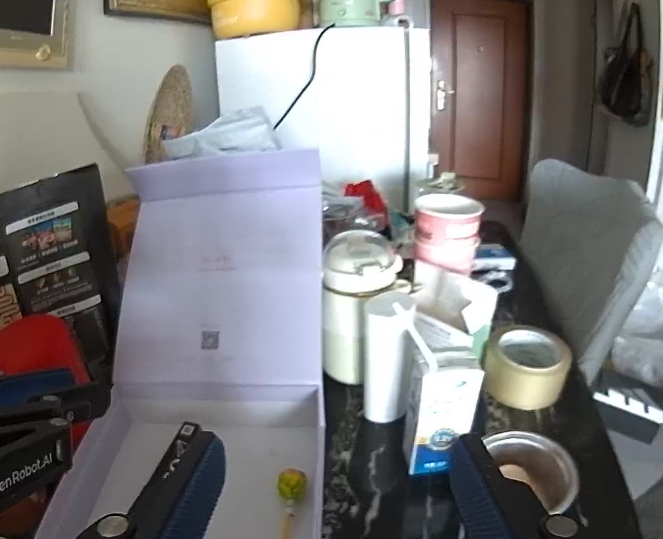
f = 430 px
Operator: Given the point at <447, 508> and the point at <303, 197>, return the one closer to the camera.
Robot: The point at <447, 508>
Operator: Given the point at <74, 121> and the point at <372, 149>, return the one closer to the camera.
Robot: The point at <74, 121>
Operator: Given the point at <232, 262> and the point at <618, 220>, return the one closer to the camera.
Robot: The point at <232, 262>
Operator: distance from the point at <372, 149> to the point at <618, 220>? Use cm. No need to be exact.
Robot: Roughly 59 centimeters
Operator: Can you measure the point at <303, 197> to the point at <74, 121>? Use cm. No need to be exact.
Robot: Roughly 44 centimeters
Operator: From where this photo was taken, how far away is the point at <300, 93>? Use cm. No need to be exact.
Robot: Roughly 95 centimeters
